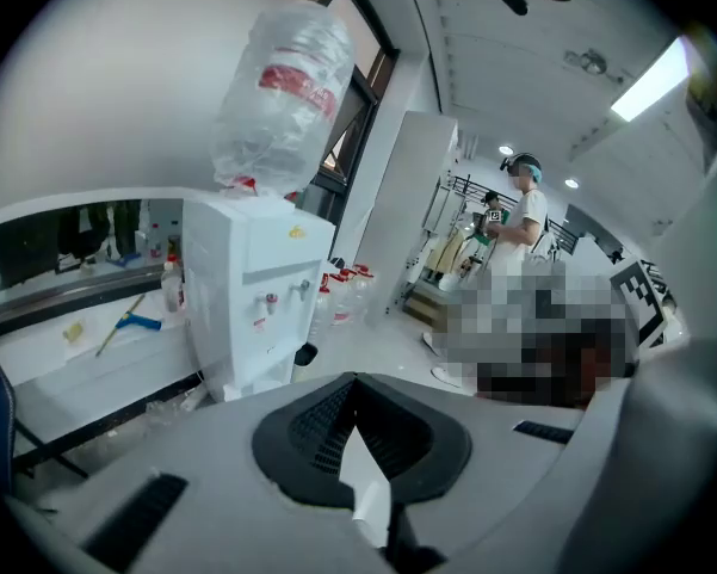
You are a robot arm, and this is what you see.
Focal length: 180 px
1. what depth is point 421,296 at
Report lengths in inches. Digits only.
91.1
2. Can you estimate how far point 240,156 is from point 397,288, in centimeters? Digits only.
154.6
